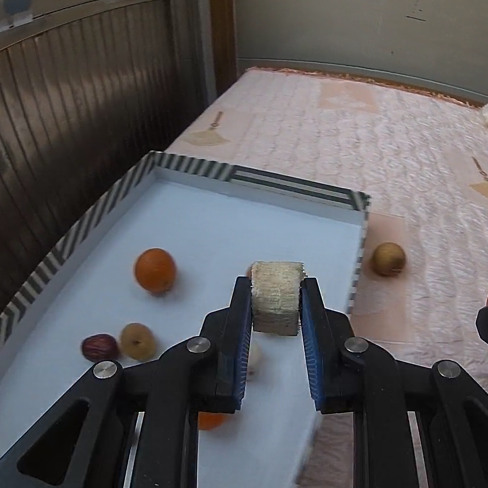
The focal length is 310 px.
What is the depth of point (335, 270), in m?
0.235
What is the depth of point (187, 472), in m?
0.041
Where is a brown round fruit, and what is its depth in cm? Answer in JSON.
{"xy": [138, 344], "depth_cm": 16.4}
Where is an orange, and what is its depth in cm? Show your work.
Location: (154, 268)
Opposite edges: (138, 256), (173, 284)
Size in the image = sqrt((173 - 138)**2 + (284 - 256)**2) = 45 px
Actual size ~ 3.1 cm
Distance from the camera = focal length * actual size / size in the image = 310 * 3.1 / 45 = 21.4 cm
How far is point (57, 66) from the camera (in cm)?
29.2
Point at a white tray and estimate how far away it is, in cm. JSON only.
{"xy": [218, 216], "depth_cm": 27.8}
